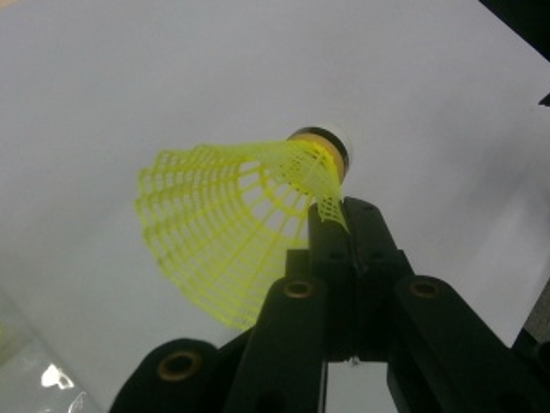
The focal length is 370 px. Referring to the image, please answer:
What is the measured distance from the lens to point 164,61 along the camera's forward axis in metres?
0.332

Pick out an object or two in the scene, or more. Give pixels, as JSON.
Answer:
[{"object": "yellow shuttlecock", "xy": [232, 228]}]

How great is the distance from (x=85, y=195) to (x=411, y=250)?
0.867 feet

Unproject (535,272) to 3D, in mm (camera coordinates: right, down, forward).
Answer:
(247, 63, 333)

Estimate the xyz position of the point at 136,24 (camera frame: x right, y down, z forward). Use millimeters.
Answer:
(-121, -160, 338)

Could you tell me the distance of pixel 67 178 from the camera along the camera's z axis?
0.287 m

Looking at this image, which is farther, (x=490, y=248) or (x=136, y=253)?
(x=490, y=248)

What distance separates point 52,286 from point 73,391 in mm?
69

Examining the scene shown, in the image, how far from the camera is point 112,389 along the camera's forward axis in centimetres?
24.9

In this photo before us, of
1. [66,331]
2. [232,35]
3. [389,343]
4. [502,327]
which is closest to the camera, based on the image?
[389,343]

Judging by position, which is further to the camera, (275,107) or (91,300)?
(275,107)

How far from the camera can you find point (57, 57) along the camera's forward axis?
1.034 ft

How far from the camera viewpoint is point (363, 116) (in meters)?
0.352

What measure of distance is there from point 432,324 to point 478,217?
0.328 metres

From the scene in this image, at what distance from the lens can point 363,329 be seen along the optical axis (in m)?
0.078

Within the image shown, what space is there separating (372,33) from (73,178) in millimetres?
316

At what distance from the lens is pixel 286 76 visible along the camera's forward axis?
35.1 cm

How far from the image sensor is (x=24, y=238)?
26.9 centimetres
